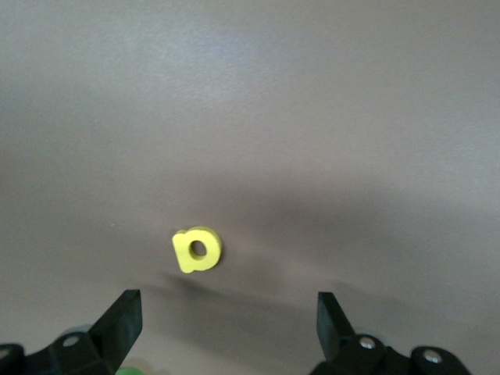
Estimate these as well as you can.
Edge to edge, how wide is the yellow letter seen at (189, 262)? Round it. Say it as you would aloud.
three centimetres

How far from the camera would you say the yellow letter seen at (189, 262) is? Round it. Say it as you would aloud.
seventeen centimetres

